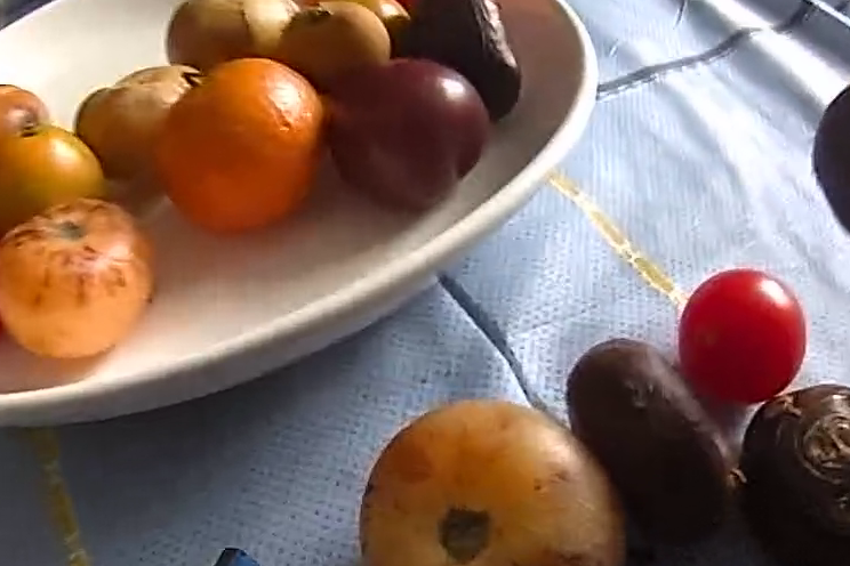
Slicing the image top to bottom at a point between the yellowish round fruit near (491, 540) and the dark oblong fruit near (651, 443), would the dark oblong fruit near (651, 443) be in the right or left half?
right
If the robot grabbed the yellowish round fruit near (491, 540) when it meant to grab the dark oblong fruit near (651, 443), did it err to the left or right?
left
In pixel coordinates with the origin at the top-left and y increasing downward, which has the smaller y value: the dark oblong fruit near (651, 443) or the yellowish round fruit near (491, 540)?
the dark oblong fruit
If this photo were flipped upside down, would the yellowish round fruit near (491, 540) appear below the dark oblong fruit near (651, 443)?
no
